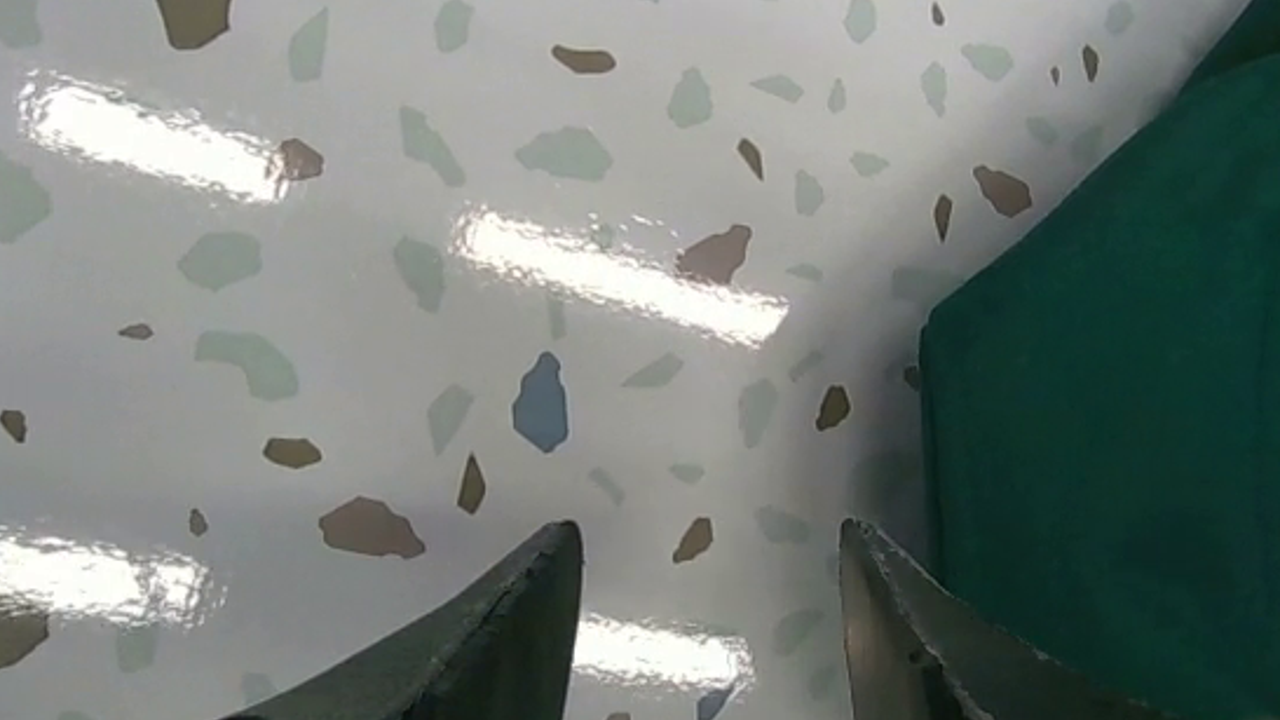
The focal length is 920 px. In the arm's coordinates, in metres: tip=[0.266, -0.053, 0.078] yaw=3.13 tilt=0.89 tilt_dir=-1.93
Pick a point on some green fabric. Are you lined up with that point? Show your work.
Green fabric: at (1213, 397)
Going straight down, the gripper lands at: (608, 479)
Gap right in the image ≈ 0.126 m
Gap up in the image ≈ 0.019 m
Image right, in the arm's axes = (cos(yaw), sin(yaw)) = (cos(3.13), sin(3.13)) = (-1.000, 0.012)
Image up, in the arm's axes = (-sin(yaw), cos(yaw)) = (-0.012, -1.000)
Move = gap right * image right + gap up * image up = 0.126 * (-1.000, 0.012) + 0.019 * (-0.012, -1.000) = (-0.126, -0.017) m
Target = tip + move = (0.266, -0.053) + (-0.126, -0.017) = (0.140, -0.070) m
Length of the move = sqrt((-0.126)^2 + (-0.017)^2) = 0.127 m
Lined up (within 0.02 m)? 0.127 >= 0.02, so no
